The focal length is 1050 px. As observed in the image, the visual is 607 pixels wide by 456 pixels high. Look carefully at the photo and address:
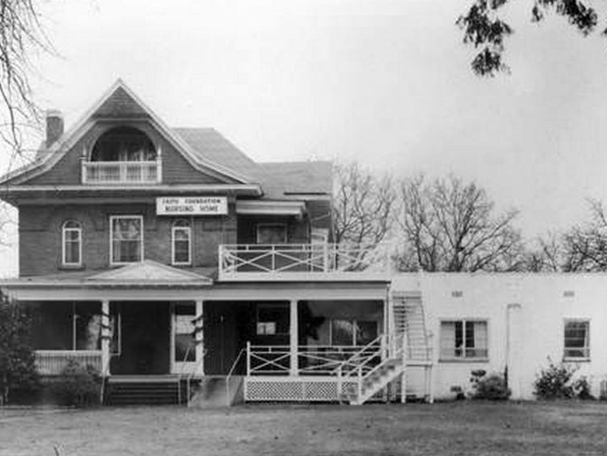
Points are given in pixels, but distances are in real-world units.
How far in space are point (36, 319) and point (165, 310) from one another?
13.6 feet

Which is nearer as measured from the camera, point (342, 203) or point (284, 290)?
point (284, 290)

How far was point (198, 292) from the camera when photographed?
31.9 m

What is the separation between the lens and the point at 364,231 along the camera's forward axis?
72688 millimetres

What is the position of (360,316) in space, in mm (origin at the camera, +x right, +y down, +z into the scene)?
(1953, 3048, 36125)

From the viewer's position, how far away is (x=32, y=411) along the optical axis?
2742cm

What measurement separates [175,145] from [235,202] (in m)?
2.67

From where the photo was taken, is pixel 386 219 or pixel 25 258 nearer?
pixel 25 258

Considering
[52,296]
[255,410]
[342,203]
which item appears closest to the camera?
[255,410]

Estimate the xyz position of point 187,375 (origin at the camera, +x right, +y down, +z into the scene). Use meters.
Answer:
(-3.51, 4.44, 31.63)

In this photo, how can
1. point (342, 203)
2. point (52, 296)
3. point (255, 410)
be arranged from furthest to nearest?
point (342, 203) → point (52, 296) → point (255, 410)

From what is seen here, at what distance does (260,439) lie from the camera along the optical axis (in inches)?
738

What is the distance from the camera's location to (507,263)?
240ft

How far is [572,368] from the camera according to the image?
111ft

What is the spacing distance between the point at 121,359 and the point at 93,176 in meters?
5.98

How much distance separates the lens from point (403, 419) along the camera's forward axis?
23547 mm

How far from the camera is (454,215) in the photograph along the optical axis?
74.0 meters

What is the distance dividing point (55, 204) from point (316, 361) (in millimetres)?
9916

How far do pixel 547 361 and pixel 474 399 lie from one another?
2.86m

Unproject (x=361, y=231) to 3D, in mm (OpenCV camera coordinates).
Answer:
(3979, 254, 72563)

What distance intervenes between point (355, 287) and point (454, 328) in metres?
4.67

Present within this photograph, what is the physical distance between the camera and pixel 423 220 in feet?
243

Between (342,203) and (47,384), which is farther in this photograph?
(342,203)
